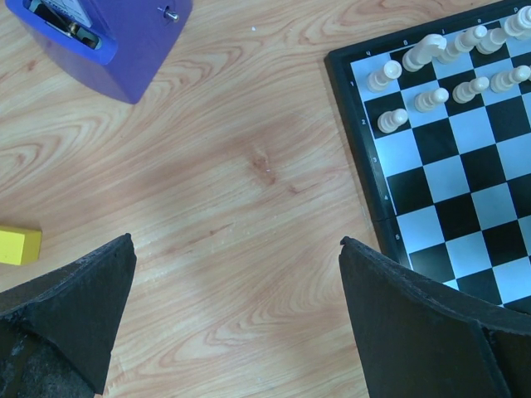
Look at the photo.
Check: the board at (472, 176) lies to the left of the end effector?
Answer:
no
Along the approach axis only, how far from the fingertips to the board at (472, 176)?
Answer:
approx. 119 mm
